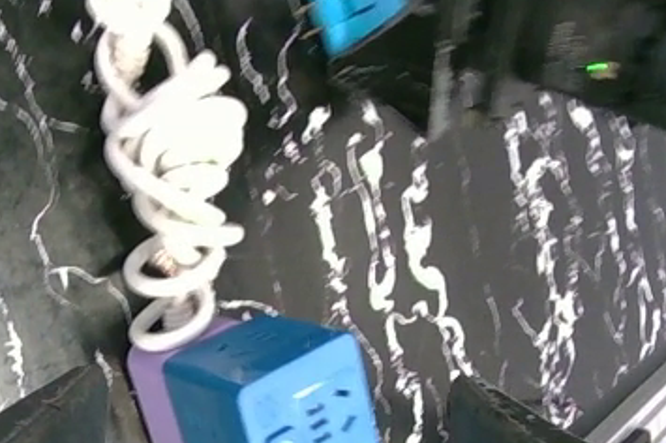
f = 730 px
State the distance between the gripper fingertips and the blue cube at 271,395.
A) 64 mm
B) 121 mm
=> B
